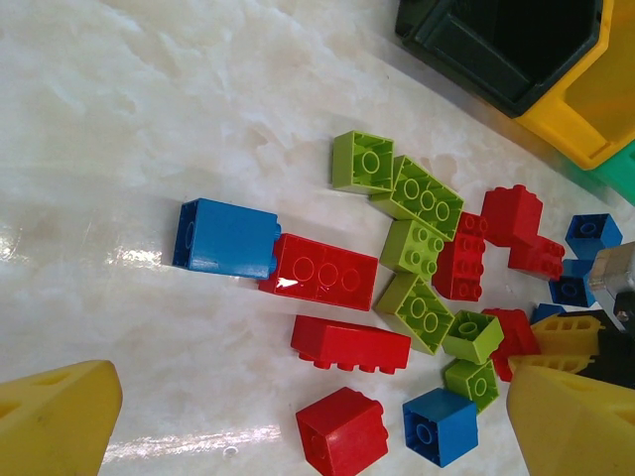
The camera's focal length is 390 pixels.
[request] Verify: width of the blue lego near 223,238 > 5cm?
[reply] no
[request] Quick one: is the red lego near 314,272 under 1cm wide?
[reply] no
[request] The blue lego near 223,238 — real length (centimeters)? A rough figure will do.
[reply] I make the blue lego near 223,238 about 5cm.
